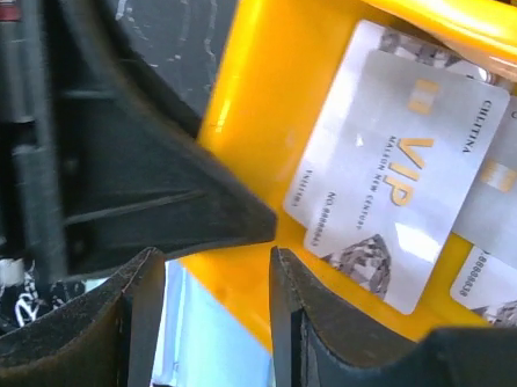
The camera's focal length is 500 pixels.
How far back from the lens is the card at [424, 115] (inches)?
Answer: 7.1 in
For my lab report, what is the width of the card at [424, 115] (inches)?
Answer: 2.1 in
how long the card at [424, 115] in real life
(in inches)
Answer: 3.3 in
